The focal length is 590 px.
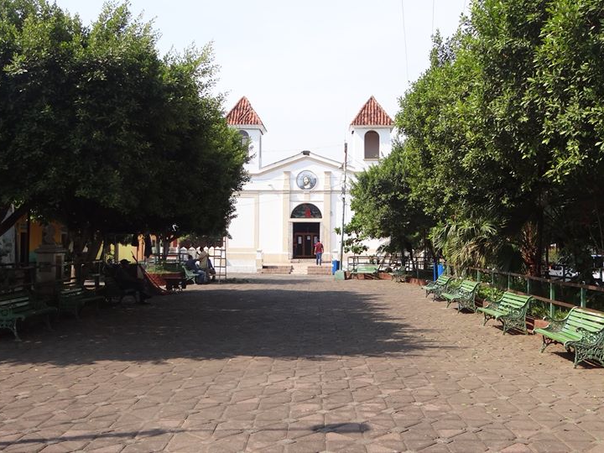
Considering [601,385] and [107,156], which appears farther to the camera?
[107,156]

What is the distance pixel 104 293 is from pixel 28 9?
7506 mm

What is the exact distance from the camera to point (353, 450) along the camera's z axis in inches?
186

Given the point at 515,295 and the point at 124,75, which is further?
the point at 515,295

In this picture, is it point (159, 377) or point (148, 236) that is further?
point (148, 236)

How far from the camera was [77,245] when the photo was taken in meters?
16.5

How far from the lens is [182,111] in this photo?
1047cm

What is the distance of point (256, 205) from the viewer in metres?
43.9

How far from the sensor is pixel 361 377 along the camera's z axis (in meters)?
7.35

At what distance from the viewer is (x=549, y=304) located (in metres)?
11.4

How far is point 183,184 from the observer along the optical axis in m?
12.9

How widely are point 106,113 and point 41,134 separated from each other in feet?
3.34

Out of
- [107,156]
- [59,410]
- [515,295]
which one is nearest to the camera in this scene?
[59,410]

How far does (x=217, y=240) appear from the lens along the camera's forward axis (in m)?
35.4

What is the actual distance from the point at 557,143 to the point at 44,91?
750 centimetres

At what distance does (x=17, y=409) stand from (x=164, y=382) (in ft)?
5.49

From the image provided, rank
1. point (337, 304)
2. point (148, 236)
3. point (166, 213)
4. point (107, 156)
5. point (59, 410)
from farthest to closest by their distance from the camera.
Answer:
1. point (148, 236)
2. point (337, 304)
3. point (166, 213)
4. point (107, 156)
5. point (59, 410)

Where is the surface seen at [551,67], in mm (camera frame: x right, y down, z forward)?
(3147, -2005, 7338)

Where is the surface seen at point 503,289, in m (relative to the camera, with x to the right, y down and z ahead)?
(4.81, 1.51, 13.89)

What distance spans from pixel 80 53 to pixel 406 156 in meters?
9.04

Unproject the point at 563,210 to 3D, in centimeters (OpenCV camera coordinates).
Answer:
(514, -32, 1144)

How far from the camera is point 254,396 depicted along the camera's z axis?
6418 mm

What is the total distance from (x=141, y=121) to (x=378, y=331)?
230 inches
